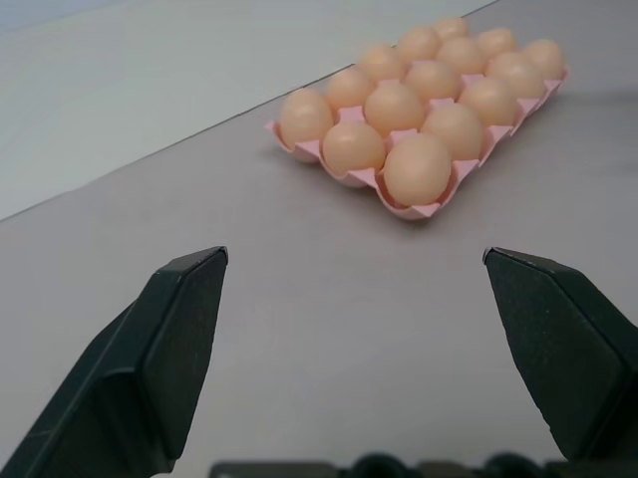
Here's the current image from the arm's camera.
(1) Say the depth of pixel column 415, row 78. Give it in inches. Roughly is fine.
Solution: 11
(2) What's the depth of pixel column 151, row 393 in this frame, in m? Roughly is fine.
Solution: 0.06
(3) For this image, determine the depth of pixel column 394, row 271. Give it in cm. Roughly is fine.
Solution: 22
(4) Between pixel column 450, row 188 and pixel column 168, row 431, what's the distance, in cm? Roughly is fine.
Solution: 20
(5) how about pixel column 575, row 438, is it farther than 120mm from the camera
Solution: no
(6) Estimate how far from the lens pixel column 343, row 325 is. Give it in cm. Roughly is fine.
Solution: 20
